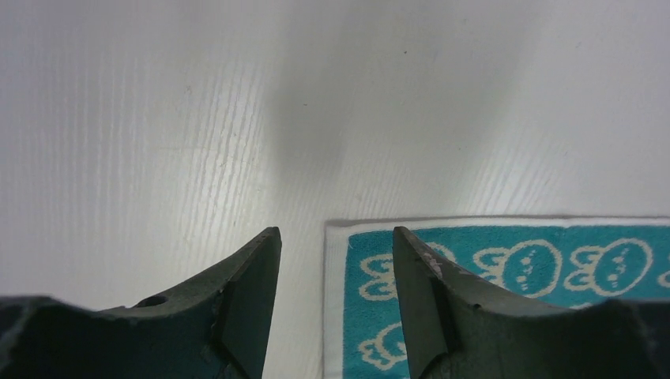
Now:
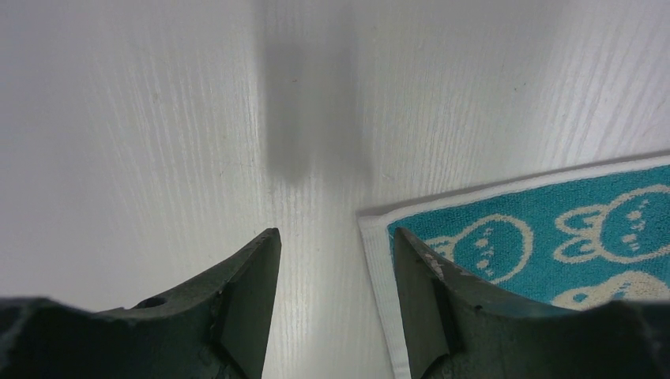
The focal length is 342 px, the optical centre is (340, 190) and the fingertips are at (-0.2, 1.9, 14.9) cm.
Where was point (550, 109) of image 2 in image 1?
[480, 169]
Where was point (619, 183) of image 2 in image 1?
[518, 233]
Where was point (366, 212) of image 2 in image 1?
[334, 223]
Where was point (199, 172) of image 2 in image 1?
[204, 160]
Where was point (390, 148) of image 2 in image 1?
[364, 174]
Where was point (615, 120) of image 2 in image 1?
[520, 187]
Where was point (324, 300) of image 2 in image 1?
[278, 300]
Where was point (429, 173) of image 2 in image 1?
[389, 200]
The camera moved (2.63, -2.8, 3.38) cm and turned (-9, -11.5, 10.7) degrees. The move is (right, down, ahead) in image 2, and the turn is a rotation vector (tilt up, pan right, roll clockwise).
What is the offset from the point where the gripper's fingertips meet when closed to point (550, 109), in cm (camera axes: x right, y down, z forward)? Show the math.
In image 1: (480, 169)
Lens distortion: small
Corrected for the turn = (480, 169) rotated by (9, 11.5, -10.7) degrees = (561, 72)
Parallax in y = 72 - 109 = -37 px
Pixels from centre = 72 - 190 = -118 px
Depth = (focal length * move down - pixels from centre * move ahead) / parallax = (342 * (-2.8) - (-118) * 3.38) / (-37) = (-957.6 - (-398.84)) / (-37) = -558.76 / (-37) = 15.1 cm
Right of the camera = (x - centre x) * depth / focal length = (550 - 340) * 15.1 / 342 = 9.3 cm
Down from the camera = (y - centre y) * depth / focal length = (109 - 190) * 15.1 / 342 = -3.6 cm
From the fingertips = (right, down, depth) - fingertips = (9.3, -3.6, 15.1) - (-0.2, 1.9, 14.9) = (9.5, -5.5, 0.2) cm
Between the fingers? no
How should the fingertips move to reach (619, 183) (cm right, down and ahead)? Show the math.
In image 1: (518, 233)
Lens distortion: small
Corrected for the turn = (518, 233) rotated by (9, 11.5, -10.7) degrees = (617, 136)
Parallax in y = 136 - 183 = -47 px
Pixels from centre = 136 - 190 = -54 px
Depth = (focal length * move down - pixels from centre * move ahead) / parallax = (342 * (-2.8) - (-54) * 3.38) / (-47) = (-957.6 - (-182.52)) / (-47) = -775.08 / (-47) = 16.5 cm
Right of the camera = (x - centre x) * depth / focal length = (619 - 340) * 16.5 / 342 = 13.5 cm
Down from the camera = (y - centre y) * depth / focal length = (183 - 190) * 16.5 / 342 = -0.3 cm
From the fingertips = (right, down, depth) - fingertips = (13.5, -0.3, 16.5) - (-0.2, 1.9, 14.9) = (13.7, -2.2, 1.6) cm
Between the fingers? no
